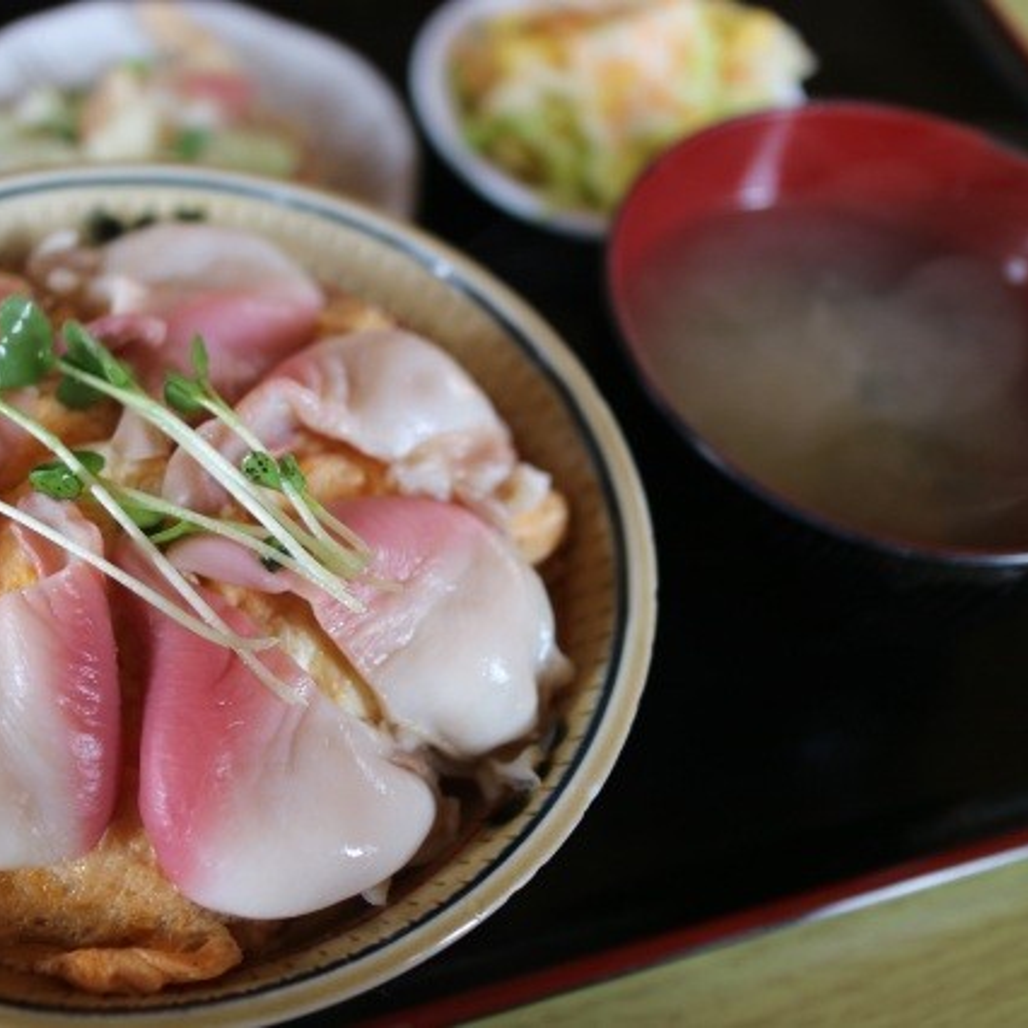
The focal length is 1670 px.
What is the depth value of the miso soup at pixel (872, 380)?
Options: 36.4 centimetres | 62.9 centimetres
36.4 centimetres
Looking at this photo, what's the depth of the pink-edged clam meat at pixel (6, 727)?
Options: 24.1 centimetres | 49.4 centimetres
24.1 centimetres
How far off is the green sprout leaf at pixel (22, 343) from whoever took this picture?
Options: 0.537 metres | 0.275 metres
0.275 metres
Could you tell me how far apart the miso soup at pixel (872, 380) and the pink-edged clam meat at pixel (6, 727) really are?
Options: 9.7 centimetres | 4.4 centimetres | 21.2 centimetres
21.2 centimetres
